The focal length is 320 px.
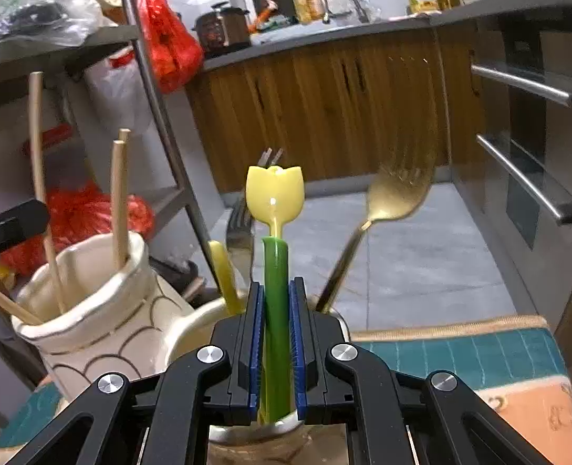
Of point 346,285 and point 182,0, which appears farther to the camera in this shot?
point 182,0

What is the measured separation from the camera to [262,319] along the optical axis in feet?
0.341

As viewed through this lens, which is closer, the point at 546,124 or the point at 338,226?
the point at 546,124

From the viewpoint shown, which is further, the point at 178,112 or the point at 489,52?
the point at 178,112

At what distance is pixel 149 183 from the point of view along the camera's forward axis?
45.47 inches

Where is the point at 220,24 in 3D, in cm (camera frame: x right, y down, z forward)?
(-31.4, -100.5, 131.4)

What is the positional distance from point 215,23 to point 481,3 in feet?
4.044

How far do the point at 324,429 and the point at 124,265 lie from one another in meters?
0.105

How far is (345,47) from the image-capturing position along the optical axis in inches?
46.81

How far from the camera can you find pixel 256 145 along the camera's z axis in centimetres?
151.7

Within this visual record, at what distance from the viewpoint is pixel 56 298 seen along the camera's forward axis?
14.5 cm

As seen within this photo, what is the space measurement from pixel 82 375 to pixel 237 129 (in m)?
1.497

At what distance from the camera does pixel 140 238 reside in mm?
149

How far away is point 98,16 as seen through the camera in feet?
1.388

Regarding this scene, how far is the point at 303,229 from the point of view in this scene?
4.592ft

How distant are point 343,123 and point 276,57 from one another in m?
0.421

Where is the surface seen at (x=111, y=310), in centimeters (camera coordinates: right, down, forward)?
(-6.9, 3.2, 11.2)

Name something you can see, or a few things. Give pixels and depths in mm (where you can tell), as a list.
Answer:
- silver fork (240, 228): 153 mm
- yellow tulip-headed plastic utensil (276, 233)
- gold metal fork (388, 202): 114 mm
